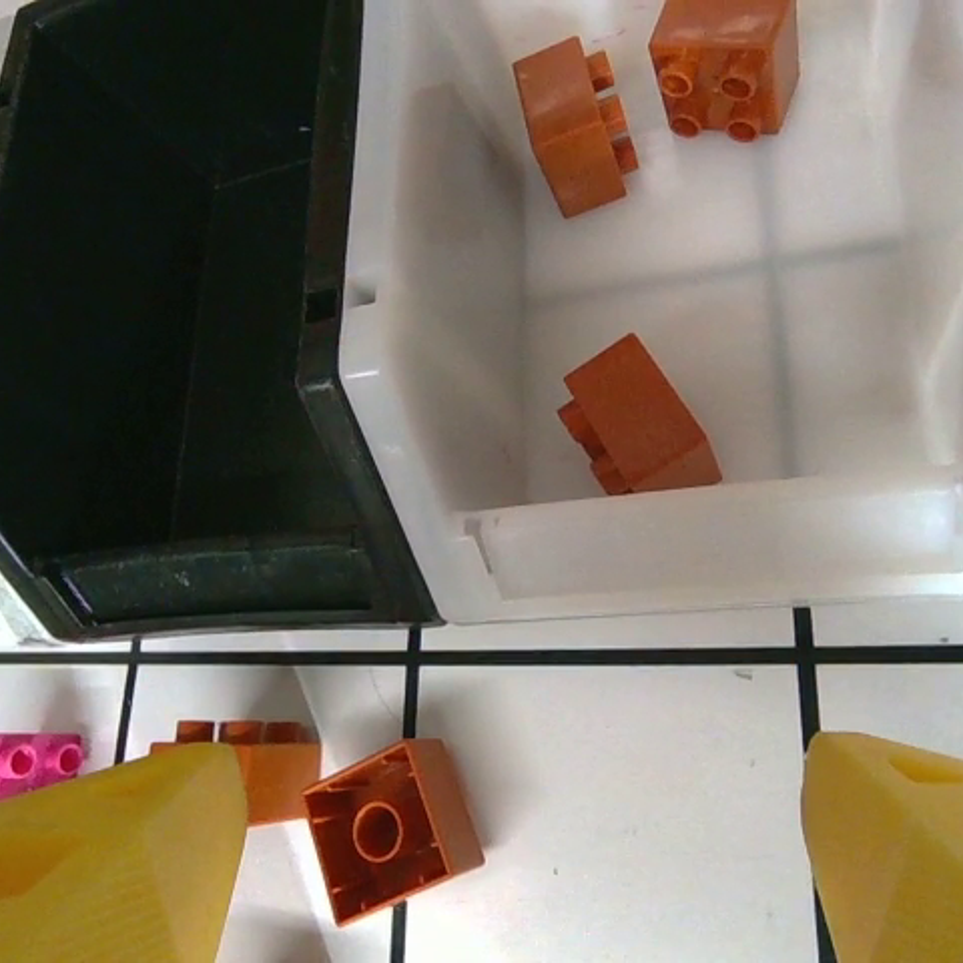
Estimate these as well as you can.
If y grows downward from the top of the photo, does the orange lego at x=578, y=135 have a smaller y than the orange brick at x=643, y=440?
yes
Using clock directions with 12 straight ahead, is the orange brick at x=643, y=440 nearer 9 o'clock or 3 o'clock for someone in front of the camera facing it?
9 o'clock
